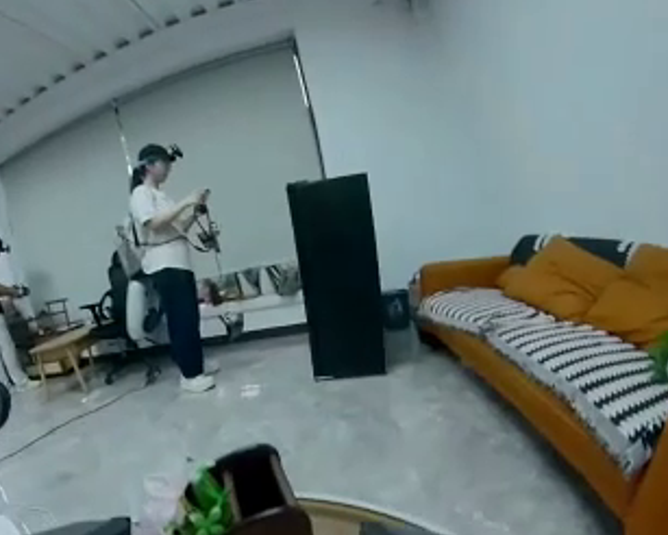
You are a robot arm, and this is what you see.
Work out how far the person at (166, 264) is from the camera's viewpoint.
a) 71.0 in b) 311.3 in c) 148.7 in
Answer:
a)
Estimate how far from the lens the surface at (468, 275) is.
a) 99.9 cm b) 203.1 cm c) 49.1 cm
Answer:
b)
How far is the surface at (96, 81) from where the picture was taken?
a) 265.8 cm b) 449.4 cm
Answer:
a)
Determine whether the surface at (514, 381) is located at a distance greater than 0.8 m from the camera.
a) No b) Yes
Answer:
b)
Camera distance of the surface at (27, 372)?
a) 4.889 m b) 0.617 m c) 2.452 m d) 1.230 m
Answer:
c)
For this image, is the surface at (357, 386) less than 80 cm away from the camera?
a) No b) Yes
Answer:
a)
